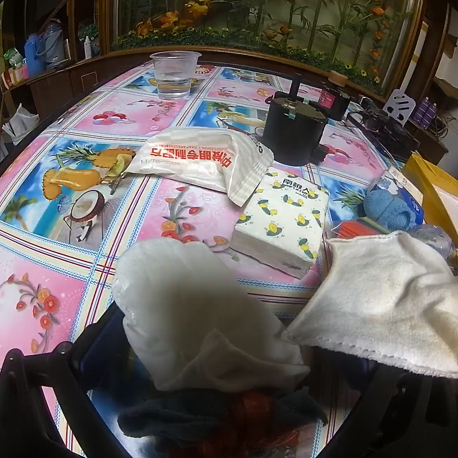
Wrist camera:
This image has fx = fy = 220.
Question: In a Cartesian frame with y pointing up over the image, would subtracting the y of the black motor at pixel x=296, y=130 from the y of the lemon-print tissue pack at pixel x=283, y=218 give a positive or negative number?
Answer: negative

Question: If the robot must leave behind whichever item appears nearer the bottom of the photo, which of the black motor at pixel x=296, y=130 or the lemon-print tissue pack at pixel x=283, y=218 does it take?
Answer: the black motor

